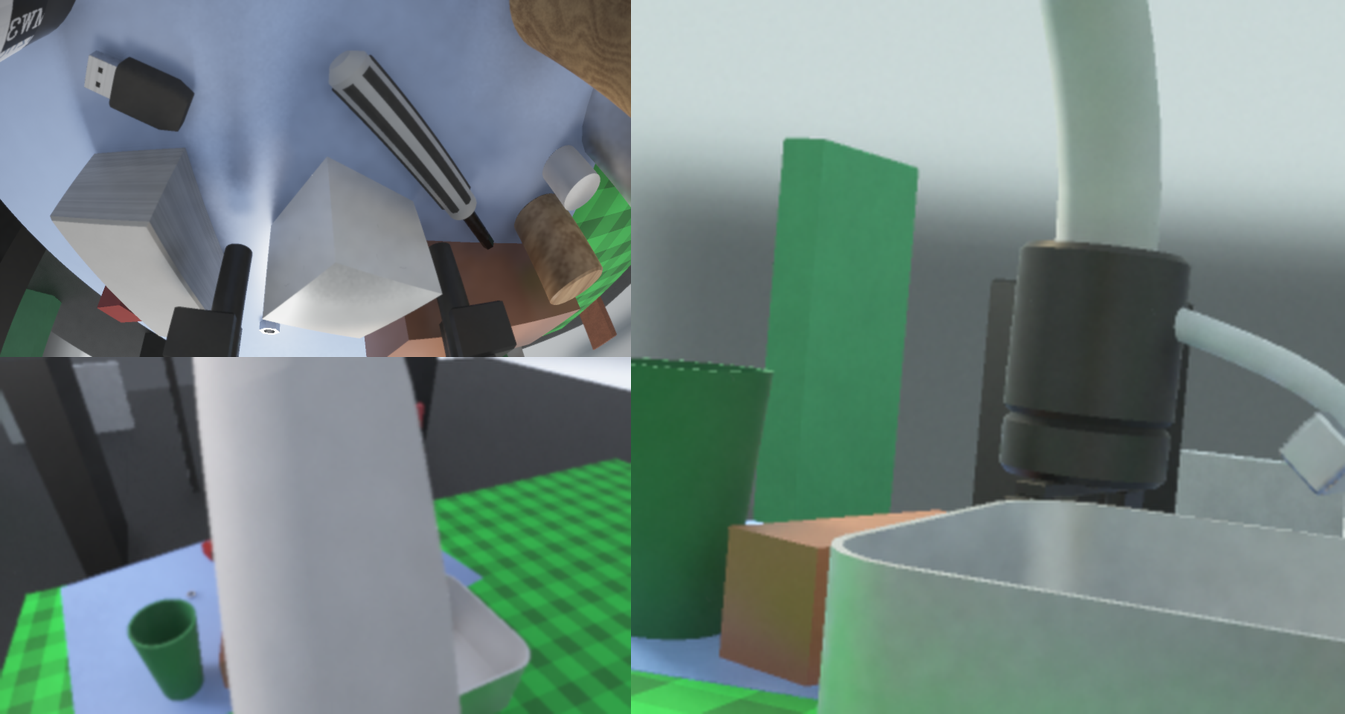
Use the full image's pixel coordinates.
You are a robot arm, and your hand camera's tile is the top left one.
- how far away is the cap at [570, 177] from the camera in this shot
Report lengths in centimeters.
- I'd say 9.0 centimeters.
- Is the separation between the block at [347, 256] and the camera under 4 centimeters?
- Nope.
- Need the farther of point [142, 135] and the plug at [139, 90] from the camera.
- I'd go with point [142, 135].
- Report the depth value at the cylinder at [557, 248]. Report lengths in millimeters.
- Approximately 99 millimeters.
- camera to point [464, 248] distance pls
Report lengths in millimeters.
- 136 millimeters or so.
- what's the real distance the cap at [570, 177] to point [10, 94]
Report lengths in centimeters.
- It comes to 23.4 centimeters.
